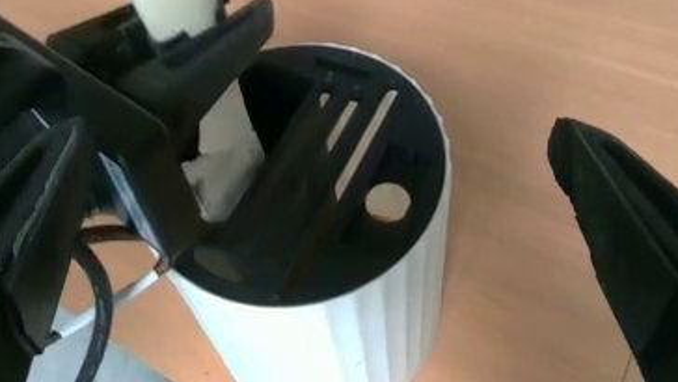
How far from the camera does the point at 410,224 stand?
284mm

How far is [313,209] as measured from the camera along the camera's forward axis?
283mm

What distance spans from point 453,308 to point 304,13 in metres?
0.349

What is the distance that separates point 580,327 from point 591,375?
0.105ft

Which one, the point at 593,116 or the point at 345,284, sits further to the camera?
the point at 593,116

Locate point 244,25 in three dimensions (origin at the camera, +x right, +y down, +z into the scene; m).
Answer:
(-0.041, -0.073, 0.257)

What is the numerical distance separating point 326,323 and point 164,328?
231 millimetres

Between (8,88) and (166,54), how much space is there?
0.217 feet

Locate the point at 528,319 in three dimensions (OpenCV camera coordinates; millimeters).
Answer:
(130, 88, 439)

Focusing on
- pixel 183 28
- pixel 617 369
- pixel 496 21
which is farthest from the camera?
pixel 496 21

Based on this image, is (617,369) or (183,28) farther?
(617,369)

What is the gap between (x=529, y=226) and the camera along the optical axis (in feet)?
1.558

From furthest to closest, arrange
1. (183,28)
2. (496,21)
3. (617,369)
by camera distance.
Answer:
(496,21) → (617,369) → (183,28)

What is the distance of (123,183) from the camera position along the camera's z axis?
20.4cm

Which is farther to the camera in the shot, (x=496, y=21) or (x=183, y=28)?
(x=496, y=21)

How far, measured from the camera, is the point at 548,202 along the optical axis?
48.4cm

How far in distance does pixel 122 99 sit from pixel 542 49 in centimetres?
45.2

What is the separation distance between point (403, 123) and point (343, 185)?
0.147 ft

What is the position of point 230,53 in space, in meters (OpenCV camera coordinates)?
(-0.046, -0.059, 0.251)

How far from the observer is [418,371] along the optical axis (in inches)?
16.58

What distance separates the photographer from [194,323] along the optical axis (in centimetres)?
46.0

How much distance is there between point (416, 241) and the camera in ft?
0.915

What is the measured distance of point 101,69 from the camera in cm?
24.1
